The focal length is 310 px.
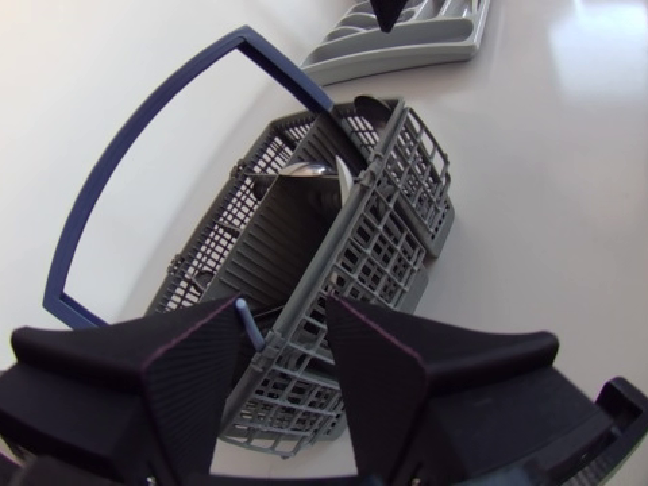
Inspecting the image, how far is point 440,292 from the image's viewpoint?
219 mm

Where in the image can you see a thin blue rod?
[250,321]

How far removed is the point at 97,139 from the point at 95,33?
10.76 inches

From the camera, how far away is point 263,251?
8.02 inches

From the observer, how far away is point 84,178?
0.500 metres

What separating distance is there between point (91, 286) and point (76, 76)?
488 mm

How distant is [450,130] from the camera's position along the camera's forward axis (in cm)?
29.1

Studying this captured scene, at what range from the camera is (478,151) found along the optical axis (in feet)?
0.843

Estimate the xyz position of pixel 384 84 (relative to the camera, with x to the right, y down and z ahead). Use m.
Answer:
(0.098, -0.237, 0.415)

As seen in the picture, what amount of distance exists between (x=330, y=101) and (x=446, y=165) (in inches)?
3.77

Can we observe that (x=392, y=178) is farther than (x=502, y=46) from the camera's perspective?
No

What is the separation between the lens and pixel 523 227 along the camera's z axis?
0.199 meters

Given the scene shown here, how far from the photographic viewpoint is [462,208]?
0.242 m

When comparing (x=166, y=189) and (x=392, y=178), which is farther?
(x=166, y=189)

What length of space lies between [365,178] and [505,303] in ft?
0.440

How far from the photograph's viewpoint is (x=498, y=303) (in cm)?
18.7

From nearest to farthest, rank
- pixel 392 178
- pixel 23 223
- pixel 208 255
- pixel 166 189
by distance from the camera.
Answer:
pixel 392 178 → pixel 208 255 → pixel 23 223 → pixel 166 189

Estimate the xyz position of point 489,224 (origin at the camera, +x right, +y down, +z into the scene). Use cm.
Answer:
(13.3, -1.2, 21.9)
